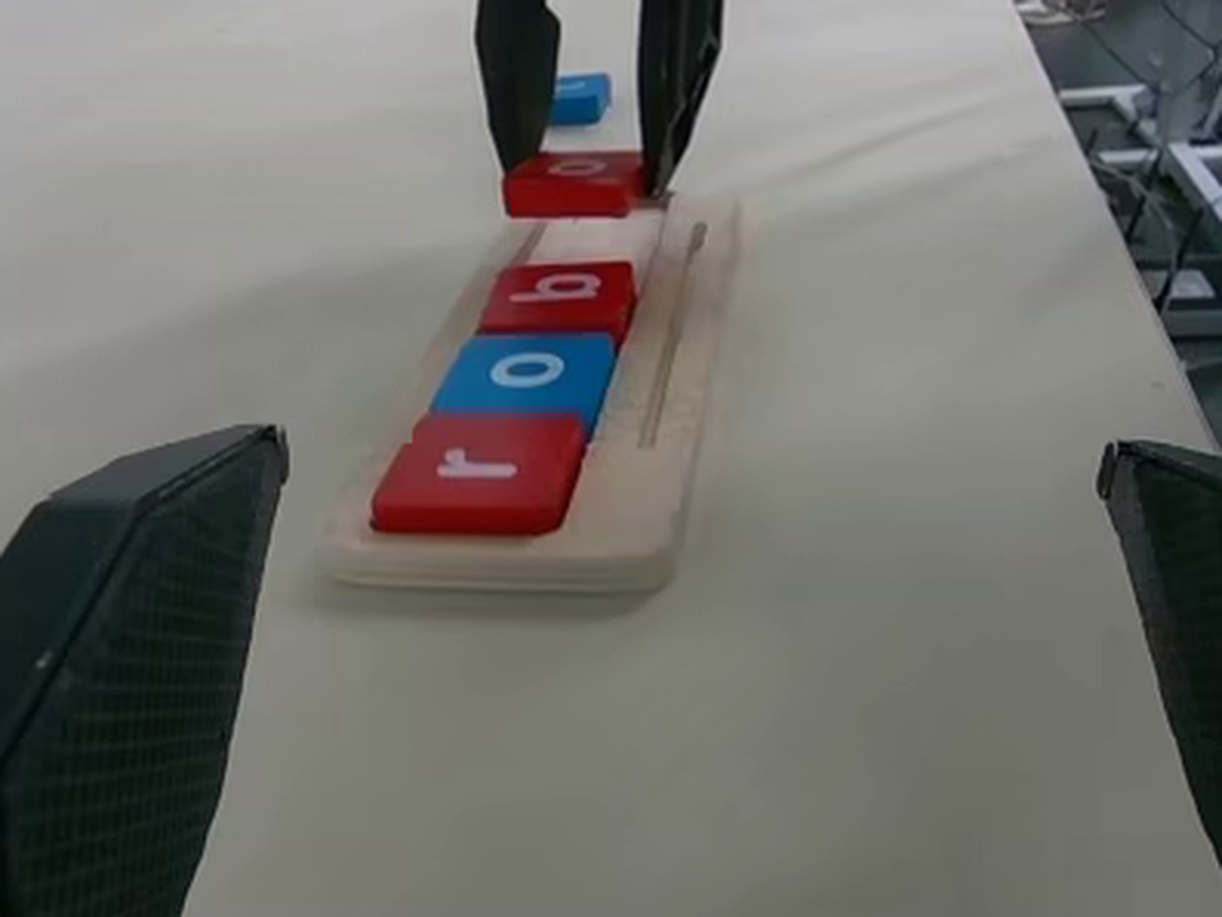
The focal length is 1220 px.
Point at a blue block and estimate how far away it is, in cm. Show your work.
Location: (558, 370)
Opposite edges: (453, 365), (608, 387)
Span in pixels = sqrt((608 - 453)^2 + (387 - 365)^2) = 157 px
True span ≈ 3.3 cm
Depth = focal length * true span / span in pixels = 1220 * 3.3 / 157 = 25.6 cm
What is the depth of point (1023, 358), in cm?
25.0
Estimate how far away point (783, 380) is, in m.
0.252
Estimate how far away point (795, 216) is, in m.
0.330
